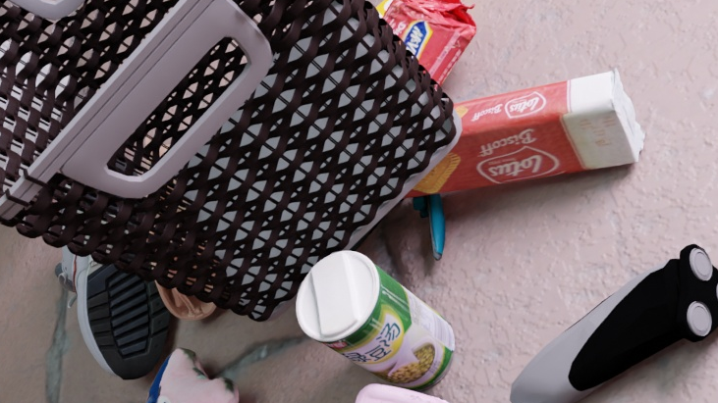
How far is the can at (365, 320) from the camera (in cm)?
65.6
